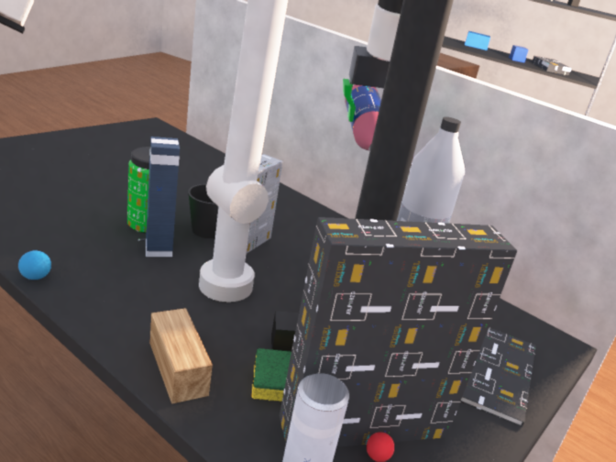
How much further from the lens than the box at <396, 321> is the cube at <283, 330>? In centimeters, please.
19.5 cm
In terms of distance from the camera, by what margin does the spot at pixel <121, 192> exceed the spot at pixel <144, 260>? In centimeters, please.
19.9 cm
Determine whether the ball at <380, 446> is positioned at a distance of less than 200 cm from the camera.
yes
